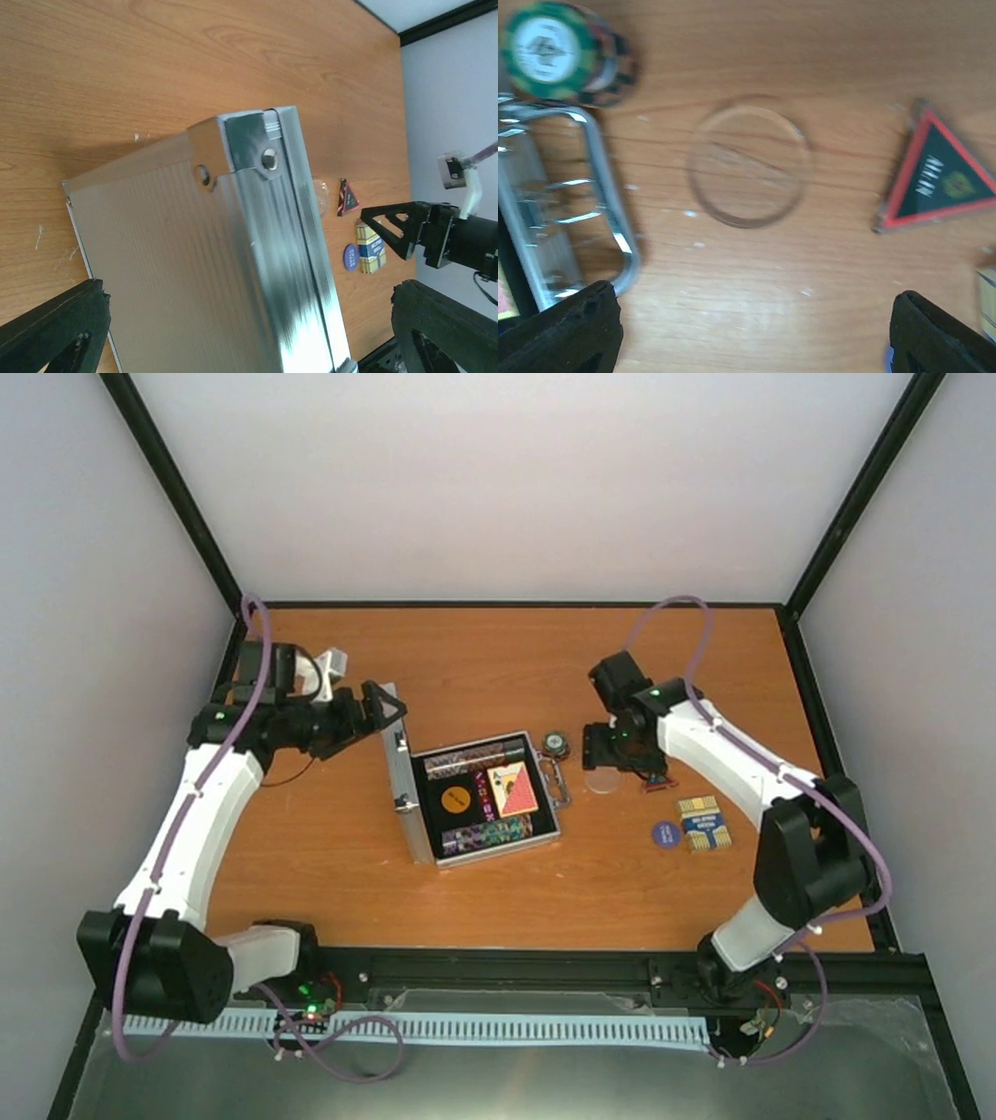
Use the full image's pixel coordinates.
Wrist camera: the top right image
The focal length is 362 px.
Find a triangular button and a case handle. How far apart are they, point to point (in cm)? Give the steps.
Triangular button: at (938, 181), depth ≈ 17.3 cm
Case handle: at (609, 179), depth ≈ 18.8 cm
Offset in the image plane ≈ 16.4 cm
Depth offset = 18.8 - 17.3 = 1.5 cm
Total distance = √(offset in the image plane² + depth offset²) = √(16.4² + 1.5²) = 16.5 cm
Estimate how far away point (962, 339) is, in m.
0.065
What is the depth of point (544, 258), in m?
0.175
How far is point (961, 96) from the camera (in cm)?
17.6
